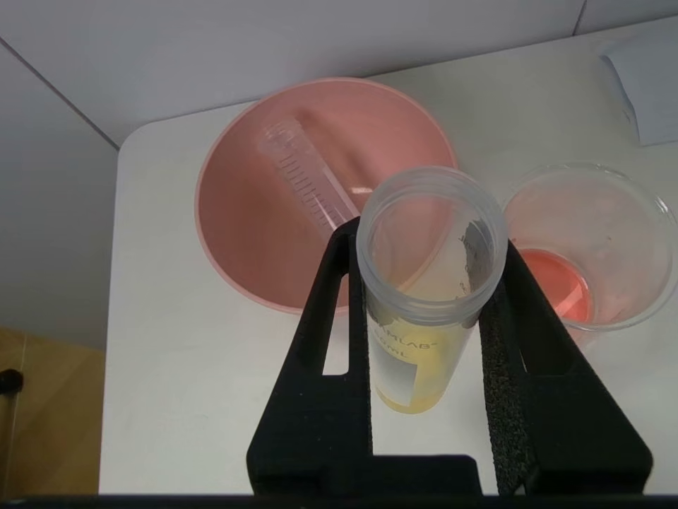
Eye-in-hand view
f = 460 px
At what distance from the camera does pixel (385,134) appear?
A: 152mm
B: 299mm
B
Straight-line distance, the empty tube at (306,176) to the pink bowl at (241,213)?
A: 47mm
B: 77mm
A
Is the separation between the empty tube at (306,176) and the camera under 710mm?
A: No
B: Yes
B
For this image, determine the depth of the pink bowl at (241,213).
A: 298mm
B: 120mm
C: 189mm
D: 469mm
A
